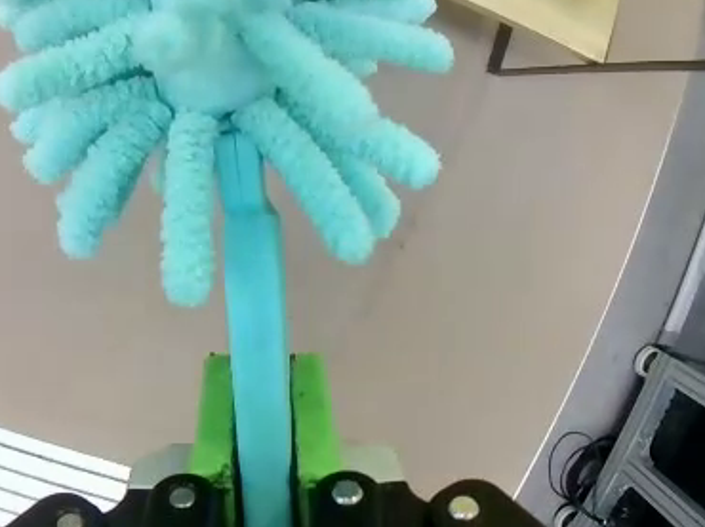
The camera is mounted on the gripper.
**Question:** From where this photo was taken, how far away is point (151, 421), in millimetres? Return JSON.
**Answer:** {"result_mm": 560}

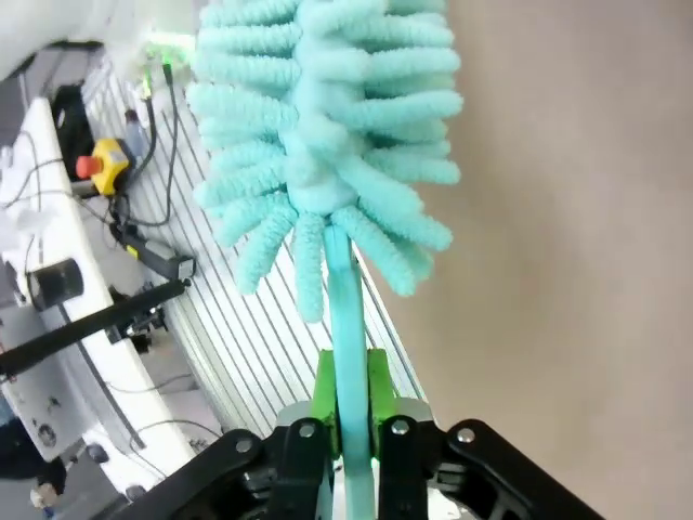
**Question:** From where this photo was taken, how far away is point (144, 128), in millimetres? Return JSON.
**Answer:** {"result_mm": 602}

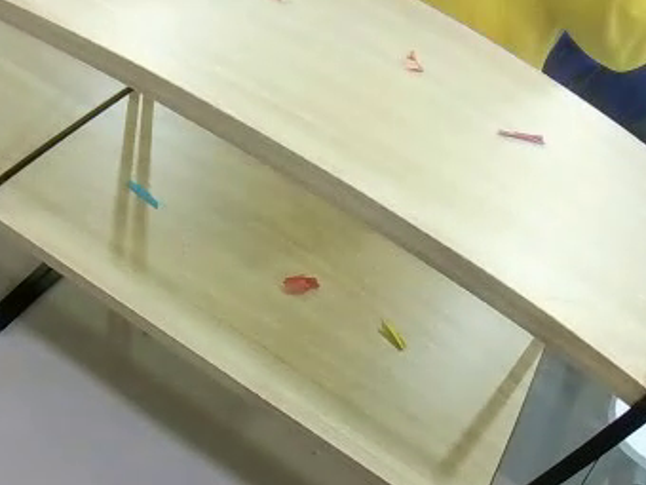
**Question:** From where this photo was taken, how far away is point (240, 278), in millimetres? Return JSON.
**Answer:** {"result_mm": 468}

